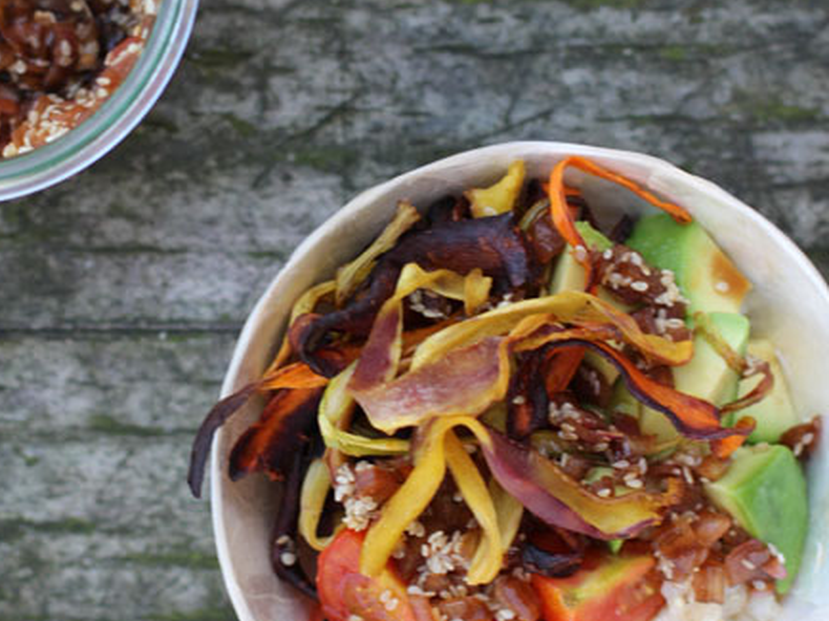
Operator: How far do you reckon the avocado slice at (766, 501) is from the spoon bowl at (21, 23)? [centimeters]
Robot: ~19.9cm
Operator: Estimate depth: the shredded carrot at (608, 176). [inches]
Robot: ~16.5in
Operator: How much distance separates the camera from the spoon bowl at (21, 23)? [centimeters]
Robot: ~45.0cm
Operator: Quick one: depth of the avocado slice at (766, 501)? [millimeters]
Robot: ~413mm
